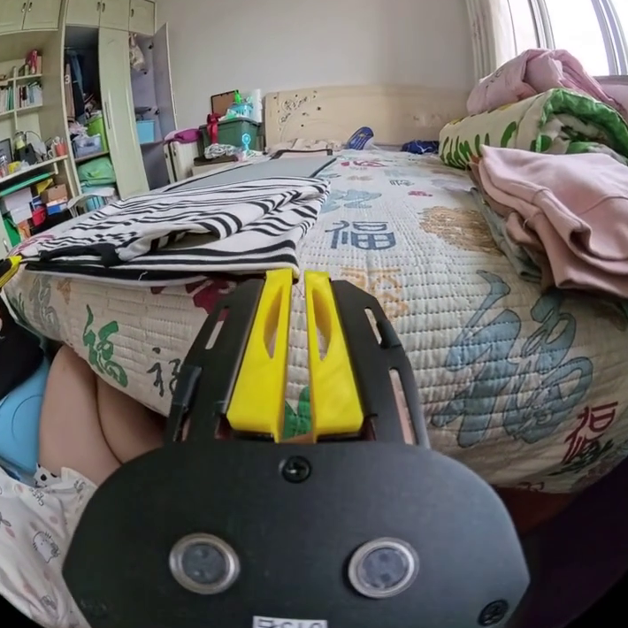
Looking from the camera, how much further away is pixel <432, 214> than pixel <476, 320>? Reply in plain English. 23.4cm.
Looking from the camera, how much further away is pixel <512, 216> than pixel <497, 338>? Reply in plain English. 4.2cm.
Looking from the camera, how much further away is pixel <106, 170> than pixel <309, 239>? Reply in plain English. 188.5cm.
